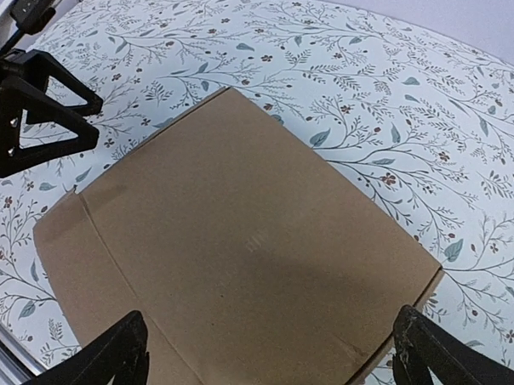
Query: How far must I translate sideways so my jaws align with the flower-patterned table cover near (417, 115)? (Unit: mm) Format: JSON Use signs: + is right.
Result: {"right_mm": 201}
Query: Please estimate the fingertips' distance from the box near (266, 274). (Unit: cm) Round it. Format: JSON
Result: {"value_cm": 10}
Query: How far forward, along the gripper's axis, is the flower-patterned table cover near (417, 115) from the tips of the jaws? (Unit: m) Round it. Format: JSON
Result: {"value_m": 0.29}
